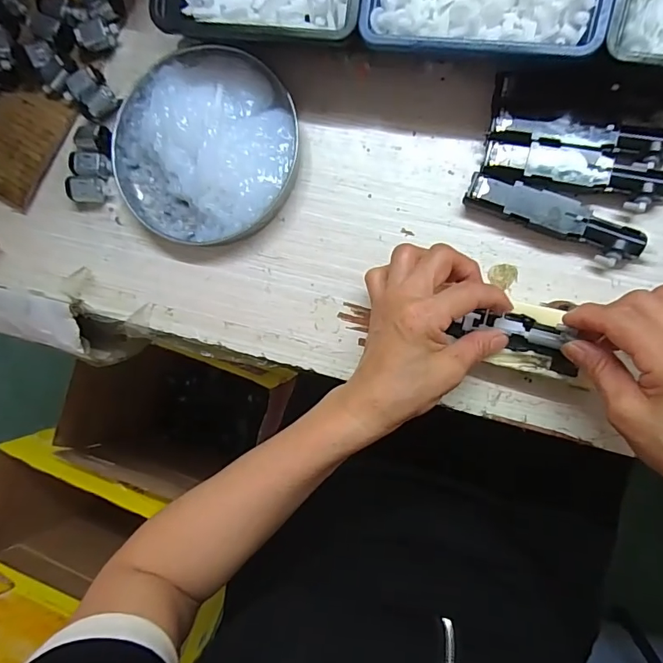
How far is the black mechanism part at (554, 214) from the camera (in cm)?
30.9
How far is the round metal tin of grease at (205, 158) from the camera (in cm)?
34.2
